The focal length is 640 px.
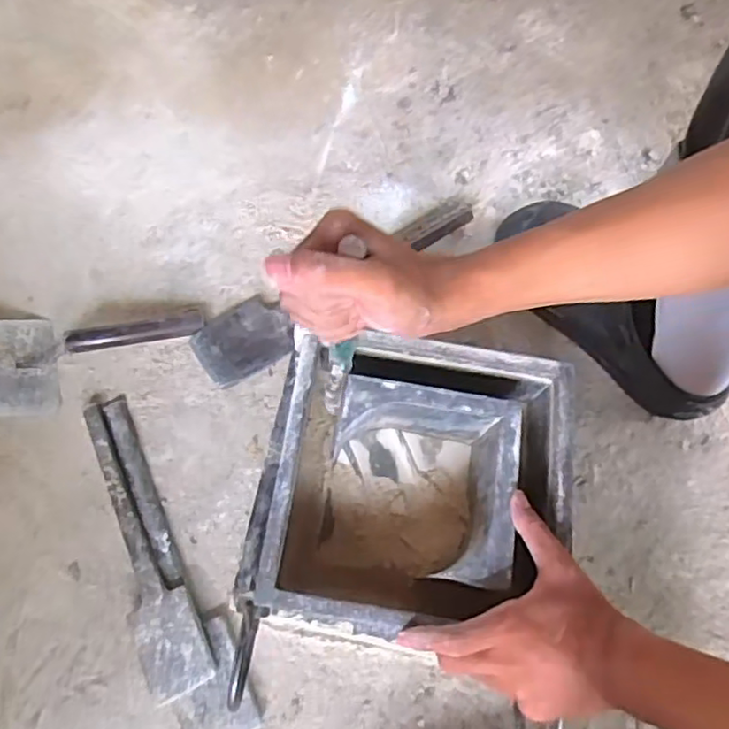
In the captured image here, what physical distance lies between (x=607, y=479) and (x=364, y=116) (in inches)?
19.71

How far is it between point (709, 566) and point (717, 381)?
0.170 metres

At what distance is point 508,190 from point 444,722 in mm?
560

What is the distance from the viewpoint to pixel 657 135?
0.801 metres

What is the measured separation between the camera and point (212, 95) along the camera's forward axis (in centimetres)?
76.9

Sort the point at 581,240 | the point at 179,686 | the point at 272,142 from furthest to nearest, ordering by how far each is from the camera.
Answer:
1. the point at 272,142
2. the point at 179,686
3. the point at 581,240

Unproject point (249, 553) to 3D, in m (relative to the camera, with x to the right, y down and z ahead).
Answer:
(-0.105, 0.171, 0.580)

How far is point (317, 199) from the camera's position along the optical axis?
71.8 centimetres

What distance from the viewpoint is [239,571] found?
57.8 centimetres

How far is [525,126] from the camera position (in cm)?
79.6

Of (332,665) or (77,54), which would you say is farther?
(77,54)

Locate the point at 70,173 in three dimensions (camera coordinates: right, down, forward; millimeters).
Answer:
(-347, -225, 724)

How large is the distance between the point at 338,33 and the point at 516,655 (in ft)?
2.503

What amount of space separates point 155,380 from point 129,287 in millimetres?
115

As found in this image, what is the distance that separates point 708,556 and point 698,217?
39.4 cm

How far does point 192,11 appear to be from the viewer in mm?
824

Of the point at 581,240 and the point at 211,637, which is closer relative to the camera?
the point at 581,240

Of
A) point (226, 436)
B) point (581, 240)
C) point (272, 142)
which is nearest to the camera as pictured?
point (581, 240)

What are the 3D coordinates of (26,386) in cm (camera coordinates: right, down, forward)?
(-34.4, 2.2, 63.1)

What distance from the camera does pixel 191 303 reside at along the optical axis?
0.682 meters

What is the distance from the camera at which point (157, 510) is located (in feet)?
1.972

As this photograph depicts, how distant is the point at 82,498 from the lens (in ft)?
2.019

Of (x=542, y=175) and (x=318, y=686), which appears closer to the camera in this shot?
(x=318, y=686)
